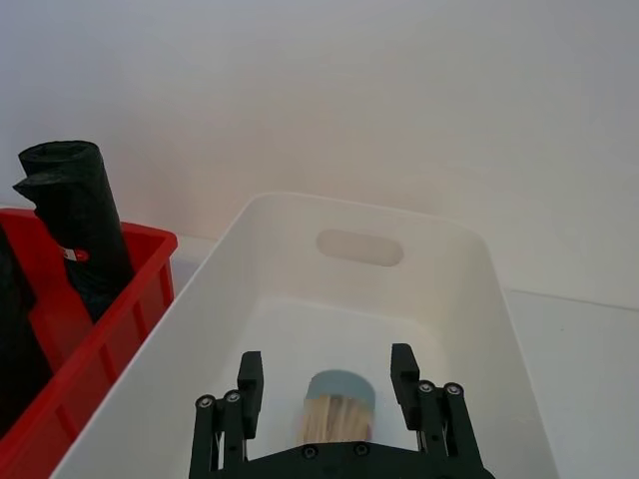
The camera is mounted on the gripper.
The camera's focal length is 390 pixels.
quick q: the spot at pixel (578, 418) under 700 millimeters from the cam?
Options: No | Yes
Yes
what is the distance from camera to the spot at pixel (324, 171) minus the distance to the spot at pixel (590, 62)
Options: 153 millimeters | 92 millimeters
92 millimeters
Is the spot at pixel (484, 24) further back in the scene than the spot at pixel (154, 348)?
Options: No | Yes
Yes
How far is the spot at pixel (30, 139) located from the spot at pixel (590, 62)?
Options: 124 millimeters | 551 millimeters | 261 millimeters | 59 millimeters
551 millimeters
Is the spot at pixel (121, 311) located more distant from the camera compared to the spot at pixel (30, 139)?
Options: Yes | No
No
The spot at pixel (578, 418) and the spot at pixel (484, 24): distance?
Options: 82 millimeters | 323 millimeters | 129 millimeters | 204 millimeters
323 millimeters
